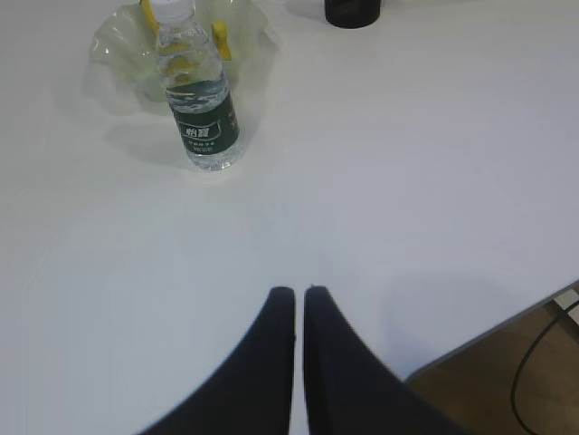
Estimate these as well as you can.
How far does the bottle @ (200, 100) sit from the spot at pixel (292, 173) in inches? Roughly is fine. around 5 inches
Which of these two is further from the camera: the bottle @ (200, 100), the plate @ (112, 54)? the plate
Between the plate @ (112, 54) and the spot at pixel (555, 100), how far is it in inches? Roughly is fine. around 21 inches
How far does the spot at pixel (219, 46) lie from the point of view of this shot in inches? Roughly is fine. around 20 inches
How far does the spot at pixel (292, 173) lie from the point of view of this shot in inches? Roughly is fine. around 18 inches
am i right that the spot at pixel (174, 137) is further from camera than the spot at pixel (158, 264) yes
Out of the spot at pixel (80, 169) and the spot at pixel (417, 324), which one is the farther away? the spot at pixel (80, 169)
Could you tell me how far apart the spot at pixel (174, 137) and the spot at pixel (219, 46) really are in inches? Roughly is fine. around 5 inches
